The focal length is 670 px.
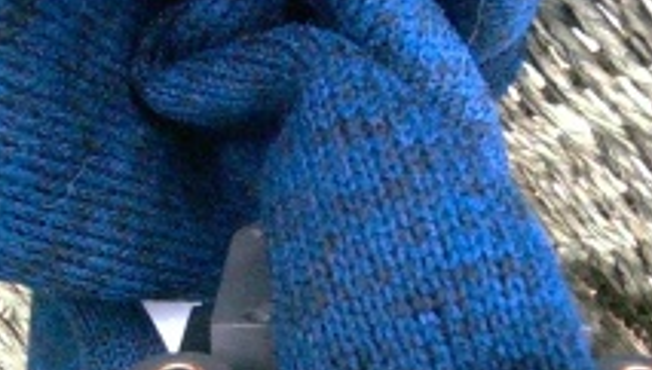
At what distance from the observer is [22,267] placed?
9.6 cm

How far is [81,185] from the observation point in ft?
0.35

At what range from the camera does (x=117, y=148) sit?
101 millimetres

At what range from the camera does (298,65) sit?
0.08 meters

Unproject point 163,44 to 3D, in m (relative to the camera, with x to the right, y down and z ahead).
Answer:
(-0.022, -0.019, 0.091)

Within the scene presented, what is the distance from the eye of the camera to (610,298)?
0.17 meters

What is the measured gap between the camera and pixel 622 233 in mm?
140

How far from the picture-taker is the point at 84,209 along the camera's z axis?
0.339 feet

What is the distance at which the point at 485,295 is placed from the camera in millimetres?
66

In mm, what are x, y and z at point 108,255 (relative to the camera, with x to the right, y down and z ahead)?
(-31, 10, 95)

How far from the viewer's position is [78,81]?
90mm
